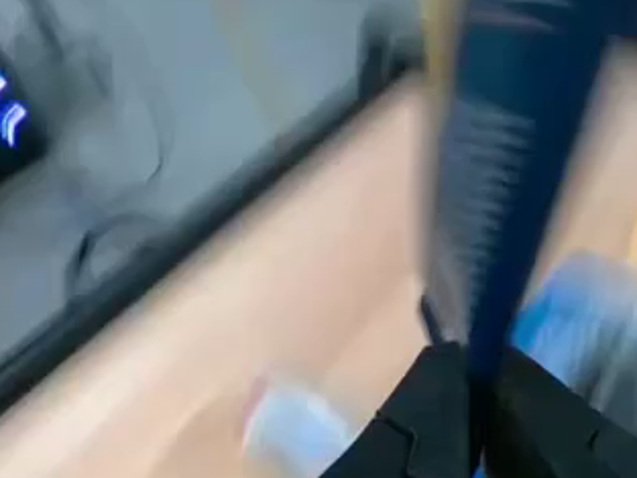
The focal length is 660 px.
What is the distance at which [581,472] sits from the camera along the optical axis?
2.39 inches

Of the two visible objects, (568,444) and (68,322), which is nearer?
(568,444)

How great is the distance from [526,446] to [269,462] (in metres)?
0.308

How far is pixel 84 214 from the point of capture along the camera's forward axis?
218.7cm

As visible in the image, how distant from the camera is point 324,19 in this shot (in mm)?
2870

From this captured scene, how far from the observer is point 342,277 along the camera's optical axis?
0.450 m

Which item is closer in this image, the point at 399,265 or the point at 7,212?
the point at 399,265

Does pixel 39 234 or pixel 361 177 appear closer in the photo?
pixel 361 177

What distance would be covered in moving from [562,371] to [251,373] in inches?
7.62

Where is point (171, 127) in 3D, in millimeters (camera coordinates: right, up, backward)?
(-516, 402, -2468)

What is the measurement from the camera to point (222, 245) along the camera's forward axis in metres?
0.507

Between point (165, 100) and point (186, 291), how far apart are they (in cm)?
229.6

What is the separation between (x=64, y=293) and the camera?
6.287 ft

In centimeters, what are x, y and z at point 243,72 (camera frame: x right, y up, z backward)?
(-28.6, 65.5, -265.9)

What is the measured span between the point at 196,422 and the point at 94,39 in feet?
9.953

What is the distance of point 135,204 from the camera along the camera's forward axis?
7.097 feet

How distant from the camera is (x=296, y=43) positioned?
2758 millimetres
